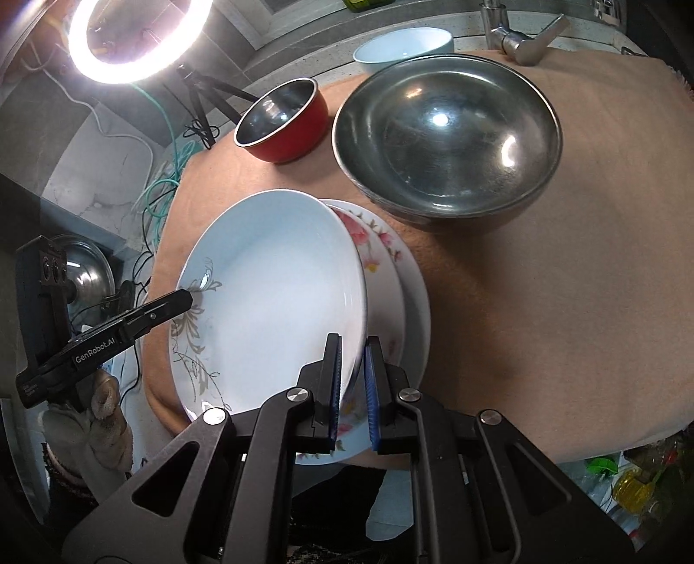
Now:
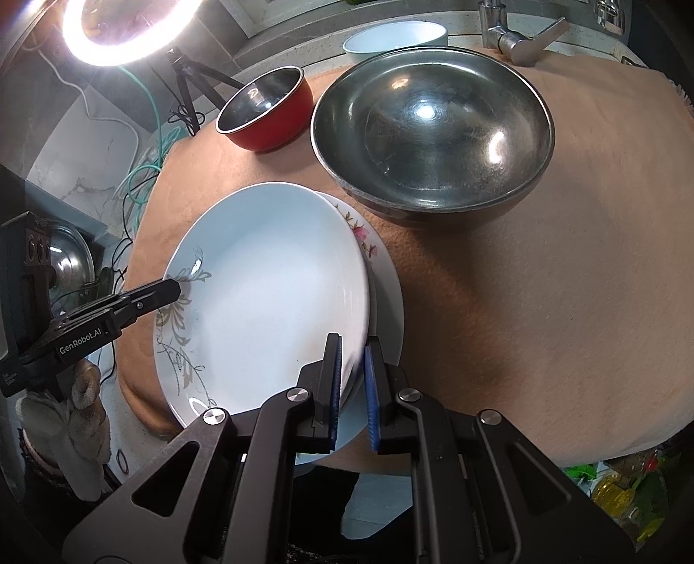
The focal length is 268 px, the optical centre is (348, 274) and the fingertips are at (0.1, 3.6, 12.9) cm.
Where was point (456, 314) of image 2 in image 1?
[477, 313]
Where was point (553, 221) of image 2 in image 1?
[566, 219]
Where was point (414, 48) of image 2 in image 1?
[424, 57]
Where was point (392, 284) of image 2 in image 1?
[417, 286]
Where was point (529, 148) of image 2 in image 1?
[539, 150]
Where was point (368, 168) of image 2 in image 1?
[389, 176]
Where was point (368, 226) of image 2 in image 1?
[392, 232]
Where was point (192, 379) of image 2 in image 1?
[207, 386]
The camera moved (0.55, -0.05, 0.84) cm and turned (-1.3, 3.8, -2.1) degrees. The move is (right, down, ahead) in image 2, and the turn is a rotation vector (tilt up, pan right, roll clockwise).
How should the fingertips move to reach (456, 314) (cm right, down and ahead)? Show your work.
In image 1: (477, 313)
Lens distortion: small
Without the rotation = (477, 313) rotated by (1.3, -3.8, 2.1) degrees = (454, 310)
Parallax in y = 310 - 314 = -4 px, too small to triangulate
Depth by eye: about 15.7 cm
Right of the camera: about 6.7 cm
Down from the camera: about 2.5 cm
From the fingertips = (right, down, depth) - fingertips = (6.7, 2.5, 15.7) - (0.1, 3.6, 12.9) = (6.6, -1.1, 2.8) cm
Is that point where the fingertips would close? no
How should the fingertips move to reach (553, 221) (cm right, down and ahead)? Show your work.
In image 1: (566, 219)
Lens distortion: too large to triangulate
Depth by eye: about 14.8 cm
Right of the camera: about 14.7 cm
Down from the camera: about -3.8 cm
From the fingertips = (right, down, depth) - fingertips = (14.7, -3.8, 14.8) - (0.1, 3.6, 12.9) = (14.6, -7.4, 1.9) cm
Is that point where the fingertips would close? no
